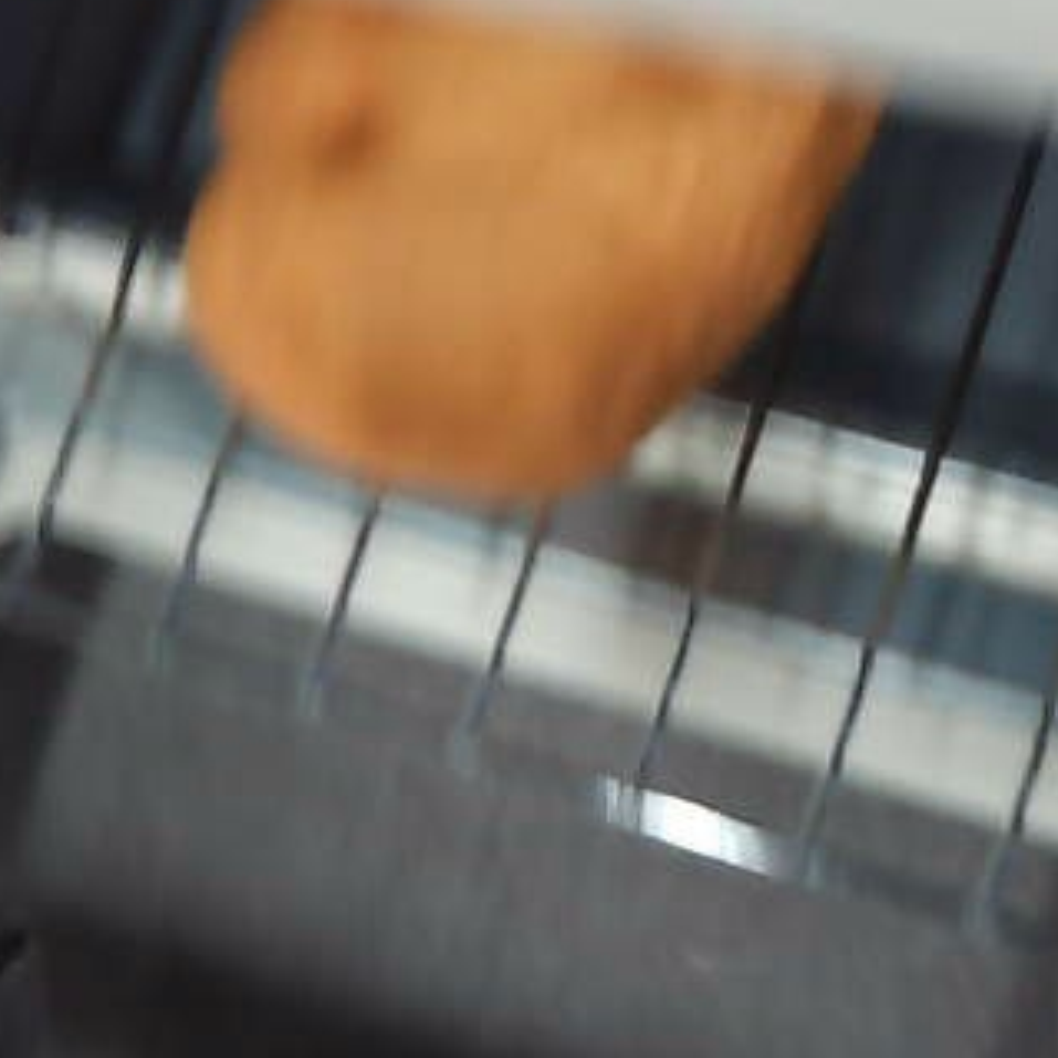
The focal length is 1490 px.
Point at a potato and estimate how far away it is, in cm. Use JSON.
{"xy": [499, 227], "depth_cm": 13.9}
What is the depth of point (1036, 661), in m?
0.262
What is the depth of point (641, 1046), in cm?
26.6
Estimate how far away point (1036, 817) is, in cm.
25.9
